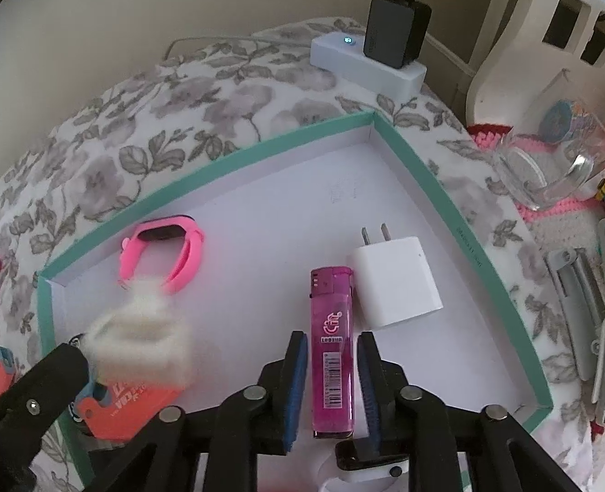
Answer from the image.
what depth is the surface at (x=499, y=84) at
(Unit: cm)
18.6 cm
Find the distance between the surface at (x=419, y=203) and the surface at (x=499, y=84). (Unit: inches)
6.5 in
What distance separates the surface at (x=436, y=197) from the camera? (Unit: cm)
16.1 cm
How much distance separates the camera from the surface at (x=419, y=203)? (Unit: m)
0.178 m
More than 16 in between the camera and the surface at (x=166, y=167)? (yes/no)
no
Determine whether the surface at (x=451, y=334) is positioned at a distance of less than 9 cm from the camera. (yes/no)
no
